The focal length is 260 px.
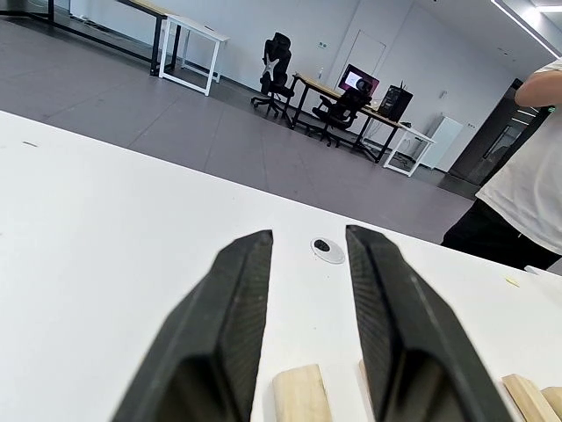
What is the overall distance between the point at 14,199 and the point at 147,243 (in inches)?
5.22

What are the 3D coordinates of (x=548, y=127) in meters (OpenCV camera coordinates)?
(0.780, -0.302, 0.815)

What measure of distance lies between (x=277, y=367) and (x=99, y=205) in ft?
0.89

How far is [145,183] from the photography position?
378 mm

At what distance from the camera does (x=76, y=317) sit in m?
0.21

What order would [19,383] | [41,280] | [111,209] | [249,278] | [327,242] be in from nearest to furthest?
[249,278] → [19,383] → [41,280] → [111,209] → [327,242]

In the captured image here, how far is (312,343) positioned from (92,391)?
182mm

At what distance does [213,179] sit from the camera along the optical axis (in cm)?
46.8

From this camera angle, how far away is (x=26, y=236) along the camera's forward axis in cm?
24.1

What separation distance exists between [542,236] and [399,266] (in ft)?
3.56

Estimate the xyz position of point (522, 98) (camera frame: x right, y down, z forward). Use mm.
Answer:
(702, -390, 822)

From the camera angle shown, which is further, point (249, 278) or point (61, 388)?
point (61, 388)

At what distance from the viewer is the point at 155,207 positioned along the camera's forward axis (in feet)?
1.14

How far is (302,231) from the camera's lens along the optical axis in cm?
44.8

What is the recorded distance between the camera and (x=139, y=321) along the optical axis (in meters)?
0.22

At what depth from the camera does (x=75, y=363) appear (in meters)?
0.18

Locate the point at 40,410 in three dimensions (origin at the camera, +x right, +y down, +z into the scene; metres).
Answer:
(-0.153, 0.111, 0.155)

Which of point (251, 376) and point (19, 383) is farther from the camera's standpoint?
point (19, 383)

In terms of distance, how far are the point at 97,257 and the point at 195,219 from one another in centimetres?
12.4

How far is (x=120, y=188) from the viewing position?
13.73 inches

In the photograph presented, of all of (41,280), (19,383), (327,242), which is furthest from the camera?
(327,242)

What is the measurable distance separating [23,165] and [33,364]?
258 mm

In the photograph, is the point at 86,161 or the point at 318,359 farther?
the point at 86,161
